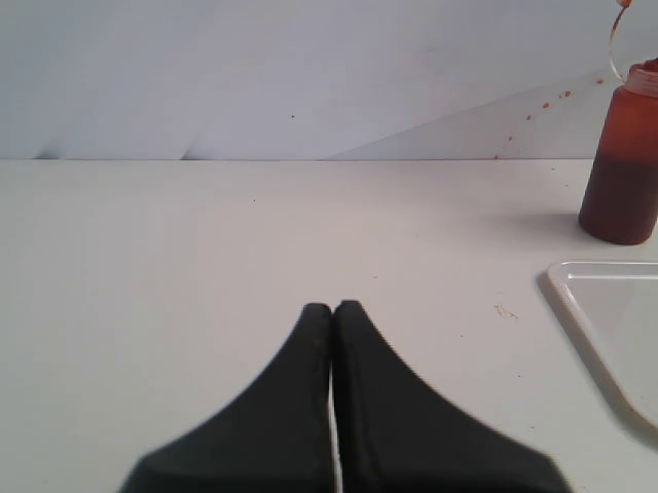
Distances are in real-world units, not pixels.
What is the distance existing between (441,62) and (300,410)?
1.994 ft

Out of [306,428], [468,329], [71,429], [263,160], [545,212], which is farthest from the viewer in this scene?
[263,160]

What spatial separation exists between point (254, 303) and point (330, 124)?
313 millimetres

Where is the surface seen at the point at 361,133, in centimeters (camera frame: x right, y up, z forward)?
(4.5, 12.1, 66.8)

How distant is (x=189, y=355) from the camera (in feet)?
1.226

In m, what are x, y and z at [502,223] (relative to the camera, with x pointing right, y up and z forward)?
(0.189, 0.001, 0.549)

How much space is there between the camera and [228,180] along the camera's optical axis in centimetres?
63.6

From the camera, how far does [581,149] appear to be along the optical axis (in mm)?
699

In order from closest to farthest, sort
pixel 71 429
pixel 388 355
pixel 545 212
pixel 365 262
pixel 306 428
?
pixel 306 428 < pixel 388 355 < pixel 71 429 < pixel 365 262 < pixel 545 212

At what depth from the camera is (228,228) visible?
1.753ft

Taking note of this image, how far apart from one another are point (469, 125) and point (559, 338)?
0.352m

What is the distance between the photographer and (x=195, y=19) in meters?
0.581

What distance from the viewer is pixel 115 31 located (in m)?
0.586

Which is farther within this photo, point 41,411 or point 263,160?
point 263,160

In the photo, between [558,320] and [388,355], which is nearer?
[388,355]

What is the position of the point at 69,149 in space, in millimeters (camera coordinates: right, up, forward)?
(-337, 98, 668)

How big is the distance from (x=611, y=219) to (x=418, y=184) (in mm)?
213

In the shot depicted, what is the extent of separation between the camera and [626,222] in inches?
19.87

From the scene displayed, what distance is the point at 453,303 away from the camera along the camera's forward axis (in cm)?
42.9

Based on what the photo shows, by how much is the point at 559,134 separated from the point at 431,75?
20.1 cm

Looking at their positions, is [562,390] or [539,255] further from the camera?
[539,255]

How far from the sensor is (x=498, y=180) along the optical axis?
64.5cm

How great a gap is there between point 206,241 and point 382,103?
29.3 centimetres
